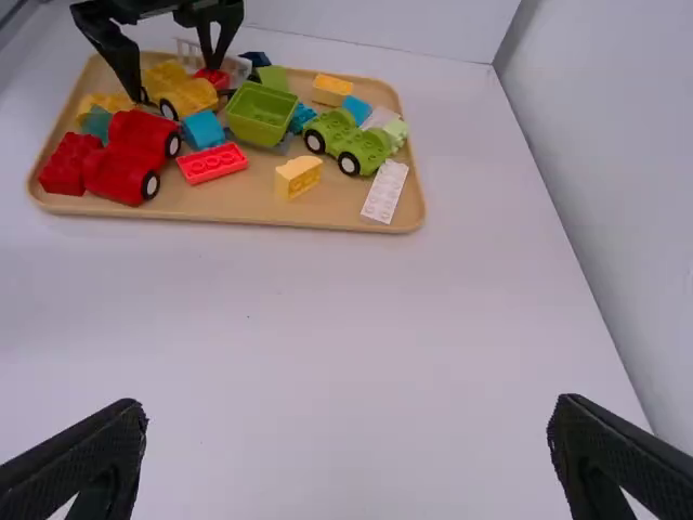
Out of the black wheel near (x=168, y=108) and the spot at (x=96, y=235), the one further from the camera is the black wheel near (x=168, y=108).
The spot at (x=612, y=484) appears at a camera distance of 3 inches.
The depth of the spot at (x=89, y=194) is 15 inches.
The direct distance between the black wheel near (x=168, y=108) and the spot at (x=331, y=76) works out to 9 inches.
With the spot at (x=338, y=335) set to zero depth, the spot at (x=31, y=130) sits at 3 inches.
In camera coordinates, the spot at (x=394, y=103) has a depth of 23 inches.
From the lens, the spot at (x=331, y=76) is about 23 inches away.
